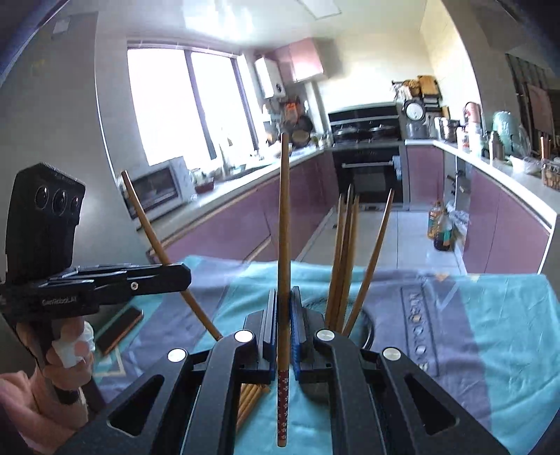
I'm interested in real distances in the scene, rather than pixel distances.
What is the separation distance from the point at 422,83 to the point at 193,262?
293.5cm

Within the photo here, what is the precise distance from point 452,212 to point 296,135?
2.070 meters

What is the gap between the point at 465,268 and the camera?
1032 mm

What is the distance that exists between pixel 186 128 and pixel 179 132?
0.088 m

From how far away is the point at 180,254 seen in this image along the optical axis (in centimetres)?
77.1

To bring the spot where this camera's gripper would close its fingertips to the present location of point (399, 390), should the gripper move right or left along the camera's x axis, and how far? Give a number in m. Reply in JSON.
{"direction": "right", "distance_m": 0.036}

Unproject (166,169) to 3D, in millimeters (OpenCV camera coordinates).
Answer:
(-548, -345, 877)

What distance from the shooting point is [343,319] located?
0.641 feet

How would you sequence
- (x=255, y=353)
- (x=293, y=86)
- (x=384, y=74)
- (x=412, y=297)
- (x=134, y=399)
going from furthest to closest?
(x=293, y=86) > (x=384, y=74) > (x=412, y=297) > (x=255, y=353) > (x=134, y=399)

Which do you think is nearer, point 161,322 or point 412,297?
point 412,297

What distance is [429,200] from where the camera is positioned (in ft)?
6.337

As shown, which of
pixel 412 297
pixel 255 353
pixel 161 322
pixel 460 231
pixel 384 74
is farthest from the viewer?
pixel 384 74

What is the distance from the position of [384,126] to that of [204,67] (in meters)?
2.017

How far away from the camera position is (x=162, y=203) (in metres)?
0.892

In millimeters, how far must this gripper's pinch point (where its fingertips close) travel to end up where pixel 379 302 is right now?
234

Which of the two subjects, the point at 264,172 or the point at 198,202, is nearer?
the point at 198,202

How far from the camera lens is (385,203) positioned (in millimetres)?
2224

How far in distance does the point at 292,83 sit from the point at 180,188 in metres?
2.243

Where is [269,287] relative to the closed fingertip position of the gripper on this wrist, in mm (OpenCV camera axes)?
(-23, 46, 263)

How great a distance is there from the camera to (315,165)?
2.084 meters

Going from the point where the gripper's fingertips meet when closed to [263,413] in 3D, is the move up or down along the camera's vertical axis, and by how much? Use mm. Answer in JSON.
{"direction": "down", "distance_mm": 162}

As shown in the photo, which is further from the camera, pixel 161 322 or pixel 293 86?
pixel 293 86

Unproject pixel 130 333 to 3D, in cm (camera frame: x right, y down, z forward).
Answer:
(-32.5, 19.6, 35.0)

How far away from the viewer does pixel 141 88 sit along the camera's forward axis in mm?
1022

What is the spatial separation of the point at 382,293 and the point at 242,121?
7.824ft

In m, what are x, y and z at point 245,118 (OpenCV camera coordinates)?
(-0.415, -1.424, 2.150)

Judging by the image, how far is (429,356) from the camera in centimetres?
19.2
